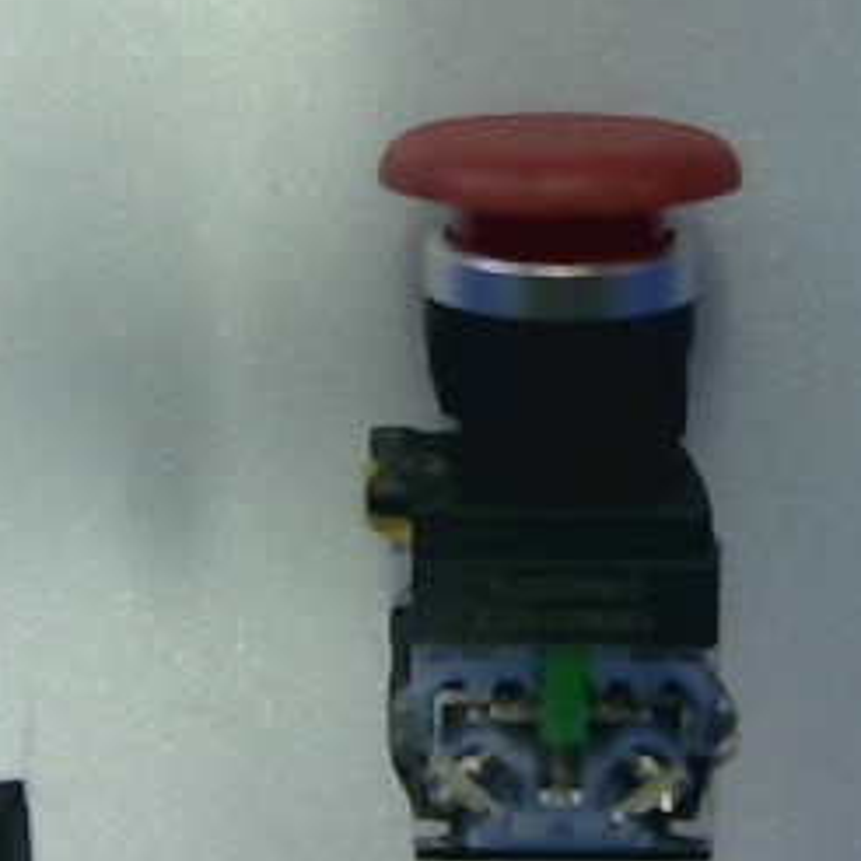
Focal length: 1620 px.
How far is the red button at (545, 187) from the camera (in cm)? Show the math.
True span ≈ 3.6 cm
Edge pixels: (390, 187), (736, 187)
Span in pixels = 736 - 390 = 346 px
Distance = focal length × true span / span in pixels = 1620 × 3.6 / 346 = 16.9 cm
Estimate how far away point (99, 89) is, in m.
0.193
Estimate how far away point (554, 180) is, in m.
0.161
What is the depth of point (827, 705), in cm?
20.3
